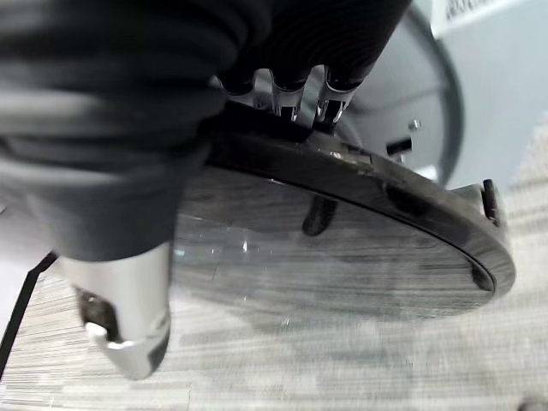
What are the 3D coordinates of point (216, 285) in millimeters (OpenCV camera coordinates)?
(-76, 116, 465)

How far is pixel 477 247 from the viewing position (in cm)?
11.5

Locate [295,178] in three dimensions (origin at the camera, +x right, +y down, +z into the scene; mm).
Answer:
(16, -18, 125)

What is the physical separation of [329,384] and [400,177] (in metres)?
0.59

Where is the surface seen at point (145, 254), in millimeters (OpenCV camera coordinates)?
(-27, 9, 65)

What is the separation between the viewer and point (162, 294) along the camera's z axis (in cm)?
7.9

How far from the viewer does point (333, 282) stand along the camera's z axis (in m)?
0.27

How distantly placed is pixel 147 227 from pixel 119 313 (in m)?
0.03

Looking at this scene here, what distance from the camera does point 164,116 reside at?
0.172ft

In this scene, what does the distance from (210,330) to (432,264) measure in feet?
2.23

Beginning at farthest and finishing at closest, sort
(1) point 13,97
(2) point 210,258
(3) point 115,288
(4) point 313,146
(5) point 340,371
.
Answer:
(5) point 340,371, (2) point 210,258, (4) point 313,146, (3) point 115,288, (1) point 13,97

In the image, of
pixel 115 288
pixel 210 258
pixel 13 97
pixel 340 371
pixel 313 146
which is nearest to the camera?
pixel 13 97

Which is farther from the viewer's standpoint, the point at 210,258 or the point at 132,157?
the point at 210,258

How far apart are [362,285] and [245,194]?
178mm

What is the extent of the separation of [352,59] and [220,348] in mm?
753

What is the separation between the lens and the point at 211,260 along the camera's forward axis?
0.900 feet

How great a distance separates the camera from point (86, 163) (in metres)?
0.05

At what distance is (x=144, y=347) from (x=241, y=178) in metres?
0.08

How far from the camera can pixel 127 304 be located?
0.07 m

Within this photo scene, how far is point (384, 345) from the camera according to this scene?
54.1 centimetres

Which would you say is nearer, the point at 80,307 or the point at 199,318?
the point at 80,307

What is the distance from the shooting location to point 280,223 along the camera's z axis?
191 mm

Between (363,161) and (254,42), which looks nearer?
(254,42)
